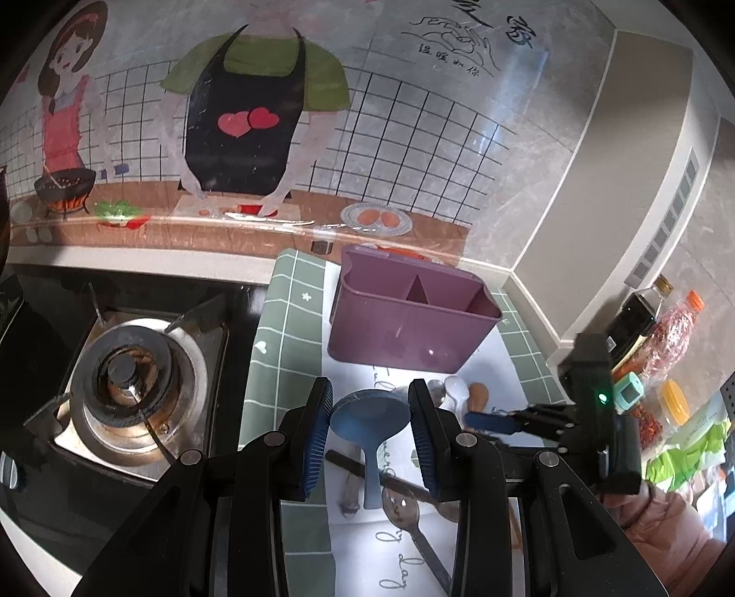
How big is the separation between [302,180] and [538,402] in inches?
19.00

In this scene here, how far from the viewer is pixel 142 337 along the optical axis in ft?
0.745

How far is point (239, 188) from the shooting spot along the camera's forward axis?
1.172 ft

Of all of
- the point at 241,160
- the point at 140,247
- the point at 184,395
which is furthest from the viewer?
the point at 140,247

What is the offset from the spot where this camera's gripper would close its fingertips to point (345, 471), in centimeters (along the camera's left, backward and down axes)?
(2.1, -10.6, 11.8)

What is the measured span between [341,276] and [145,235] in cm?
36.9

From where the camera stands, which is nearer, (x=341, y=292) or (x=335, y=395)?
(x=341, y=292)

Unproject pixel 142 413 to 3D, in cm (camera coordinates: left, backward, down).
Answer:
(19.8, -17.5, 9.0)

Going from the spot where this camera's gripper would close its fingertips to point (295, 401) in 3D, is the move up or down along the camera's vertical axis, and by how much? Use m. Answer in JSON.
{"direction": "down", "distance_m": 0.057}

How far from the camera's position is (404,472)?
250mm

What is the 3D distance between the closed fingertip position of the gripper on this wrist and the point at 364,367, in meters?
0.207

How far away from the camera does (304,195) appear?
1.266 ft

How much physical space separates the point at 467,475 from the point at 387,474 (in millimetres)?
218

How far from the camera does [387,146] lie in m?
0.350

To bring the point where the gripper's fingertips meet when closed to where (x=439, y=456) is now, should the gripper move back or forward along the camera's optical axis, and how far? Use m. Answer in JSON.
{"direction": "back", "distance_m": 0.059}

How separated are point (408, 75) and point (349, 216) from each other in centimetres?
23.5

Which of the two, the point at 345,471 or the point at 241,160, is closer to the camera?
the point at 345,471

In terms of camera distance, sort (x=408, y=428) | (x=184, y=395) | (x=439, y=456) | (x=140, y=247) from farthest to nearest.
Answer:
(x=140, y=247), (x=408, y=428), (x=184, y=395), (x=439, y=456)

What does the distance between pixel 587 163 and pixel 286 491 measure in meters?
0.586

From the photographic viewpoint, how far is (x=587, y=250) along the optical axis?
0.361 metres

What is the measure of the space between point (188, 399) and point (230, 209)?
286 mm

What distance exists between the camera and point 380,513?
21.0 centimetres

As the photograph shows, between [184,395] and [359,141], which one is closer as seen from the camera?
[184,395]

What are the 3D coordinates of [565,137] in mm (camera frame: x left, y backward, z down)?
(-351, -340, -309)

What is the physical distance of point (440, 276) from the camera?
345mm

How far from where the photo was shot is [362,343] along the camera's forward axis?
309 mm

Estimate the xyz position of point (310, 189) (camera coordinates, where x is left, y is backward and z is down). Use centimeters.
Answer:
(8.5, -38.2, -17.7)
